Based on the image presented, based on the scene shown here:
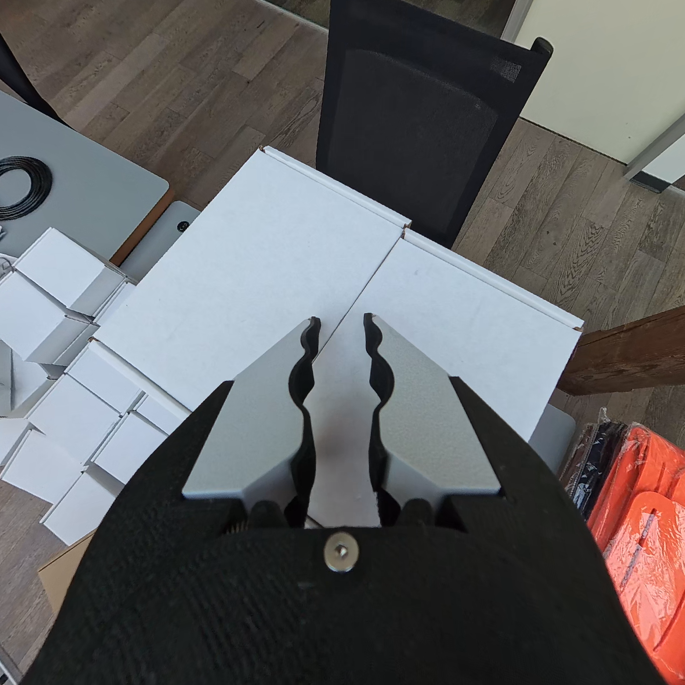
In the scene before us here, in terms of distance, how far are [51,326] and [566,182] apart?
2332mm

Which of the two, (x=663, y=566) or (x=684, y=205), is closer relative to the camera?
(x=663, y=566)

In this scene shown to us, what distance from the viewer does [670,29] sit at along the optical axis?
1247 mm

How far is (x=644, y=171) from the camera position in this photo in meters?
1.627

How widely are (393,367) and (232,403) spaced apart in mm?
51

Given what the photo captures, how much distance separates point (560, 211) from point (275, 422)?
2.139 m

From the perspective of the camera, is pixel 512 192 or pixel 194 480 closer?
pixel 194 480

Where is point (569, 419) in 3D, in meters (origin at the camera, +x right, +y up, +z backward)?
(0.540, -0.183, -0.694)

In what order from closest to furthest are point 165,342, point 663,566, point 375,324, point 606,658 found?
point 606,658 < point 375,324 < point 165,342 < point 663,566

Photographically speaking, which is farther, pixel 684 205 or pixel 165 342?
pixel 684 205

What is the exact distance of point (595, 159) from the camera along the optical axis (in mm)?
1733

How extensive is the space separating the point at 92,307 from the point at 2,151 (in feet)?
2.372

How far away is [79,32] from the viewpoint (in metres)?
2.033

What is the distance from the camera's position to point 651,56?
133.7 centimetres

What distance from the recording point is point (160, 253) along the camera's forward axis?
824mm

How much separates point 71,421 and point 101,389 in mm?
76

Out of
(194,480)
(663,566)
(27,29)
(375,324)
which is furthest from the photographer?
(27,29)

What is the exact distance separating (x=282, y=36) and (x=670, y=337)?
269.1 cm

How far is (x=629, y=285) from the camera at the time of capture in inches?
60.59

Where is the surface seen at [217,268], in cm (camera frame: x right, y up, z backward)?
(-7.0, 4.1, -16.7)

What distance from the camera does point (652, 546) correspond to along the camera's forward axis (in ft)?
1.529

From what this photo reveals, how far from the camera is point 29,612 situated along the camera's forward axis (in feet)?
4.135

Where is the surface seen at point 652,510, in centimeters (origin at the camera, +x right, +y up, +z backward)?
(51.1, -27.8, -47.8)
